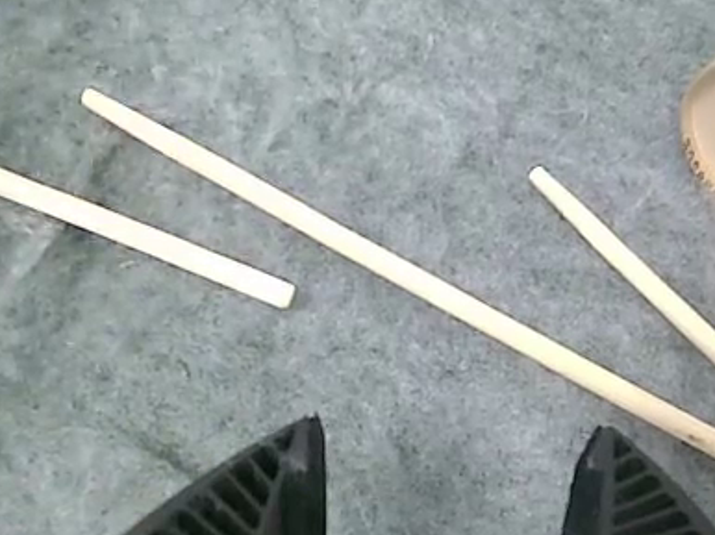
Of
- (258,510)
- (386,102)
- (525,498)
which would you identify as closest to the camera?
(258,510)

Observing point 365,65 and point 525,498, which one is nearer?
point 525,498

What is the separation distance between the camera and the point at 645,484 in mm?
113

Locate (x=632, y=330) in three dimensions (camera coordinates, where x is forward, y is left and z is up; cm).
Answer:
(18.5, -6.1, -1.4)

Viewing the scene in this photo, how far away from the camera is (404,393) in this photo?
0.575 feet

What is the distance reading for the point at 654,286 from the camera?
0.188 m

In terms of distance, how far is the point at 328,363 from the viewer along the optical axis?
17.7 centimetres

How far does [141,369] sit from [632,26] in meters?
0.153

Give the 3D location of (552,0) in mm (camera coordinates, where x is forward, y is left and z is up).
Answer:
(227, -52, 71)

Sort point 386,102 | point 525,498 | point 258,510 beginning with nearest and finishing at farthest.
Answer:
point 258,510
point 525,498
point 386,102

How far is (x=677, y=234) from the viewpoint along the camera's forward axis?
195 millimetres

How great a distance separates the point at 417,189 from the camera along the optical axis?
19.7cm

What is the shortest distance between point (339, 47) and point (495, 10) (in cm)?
4.3

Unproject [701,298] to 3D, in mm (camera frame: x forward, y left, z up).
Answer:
(189, -77, -7)

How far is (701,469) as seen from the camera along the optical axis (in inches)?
6.79

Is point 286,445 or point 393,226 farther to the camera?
point 393,226

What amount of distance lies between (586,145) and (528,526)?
93 millimetres

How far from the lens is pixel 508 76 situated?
8.43 inches

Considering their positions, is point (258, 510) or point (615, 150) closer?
point (258, 510)

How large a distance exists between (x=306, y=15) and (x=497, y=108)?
0.181 ft

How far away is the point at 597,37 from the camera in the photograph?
0.222m

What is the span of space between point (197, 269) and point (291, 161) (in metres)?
0.035
